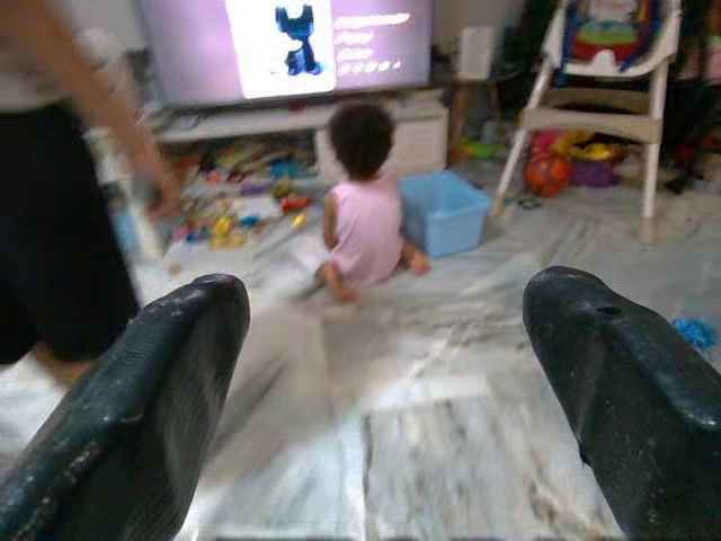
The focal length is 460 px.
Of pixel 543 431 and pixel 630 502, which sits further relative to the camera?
pixel 543 431

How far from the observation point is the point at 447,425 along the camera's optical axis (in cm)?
100.3

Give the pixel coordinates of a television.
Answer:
(287, 44)

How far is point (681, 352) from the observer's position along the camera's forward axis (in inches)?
2.54

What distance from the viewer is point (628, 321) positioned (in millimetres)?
72

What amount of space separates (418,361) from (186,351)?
44.23 inches

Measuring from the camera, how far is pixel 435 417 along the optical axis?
102.0cm

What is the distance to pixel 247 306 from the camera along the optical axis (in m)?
0.105

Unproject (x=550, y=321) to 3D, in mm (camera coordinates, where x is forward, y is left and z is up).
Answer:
(91, -37, -11)

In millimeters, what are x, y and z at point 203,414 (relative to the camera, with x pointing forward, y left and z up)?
(78, 28, -25)

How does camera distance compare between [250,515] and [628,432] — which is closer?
[628,432]

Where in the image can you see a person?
(56,213)

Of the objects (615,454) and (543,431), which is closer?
(615,454)

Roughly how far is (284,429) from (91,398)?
1.019 meters

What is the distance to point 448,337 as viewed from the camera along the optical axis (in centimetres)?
122.2

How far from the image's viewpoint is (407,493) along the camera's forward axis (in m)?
0.888

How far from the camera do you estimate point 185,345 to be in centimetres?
7.0

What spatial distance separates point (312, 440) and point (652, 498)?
993 millimetres

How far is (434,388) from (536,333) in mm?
1033
